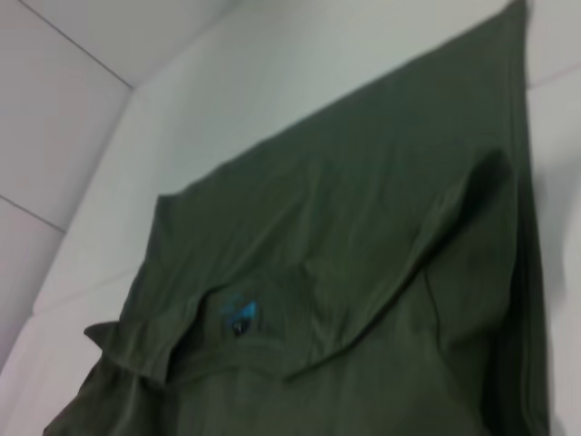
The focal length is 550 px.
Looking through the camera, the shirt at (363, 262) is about 41.5 cm away.
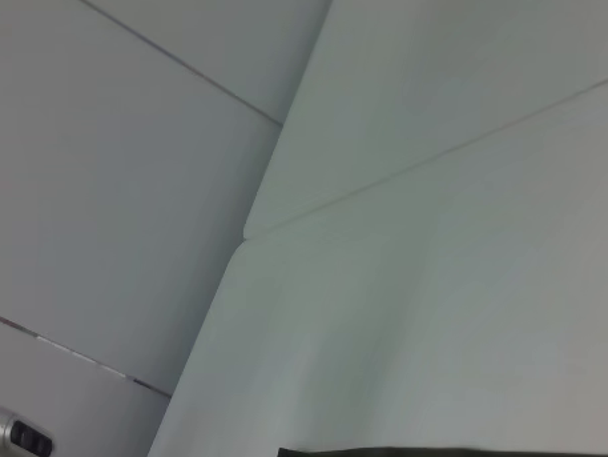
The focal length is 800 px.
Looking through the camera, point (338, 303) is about 68.8 cm away.
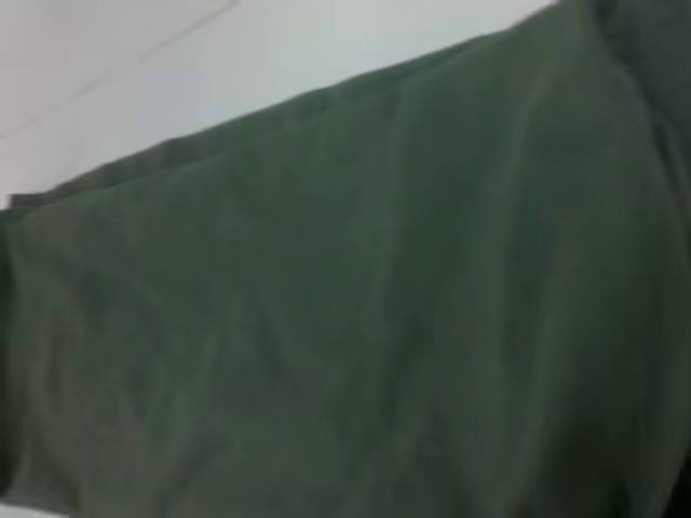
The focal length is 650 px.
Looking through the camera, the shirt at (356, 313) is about 27.6 cm away.
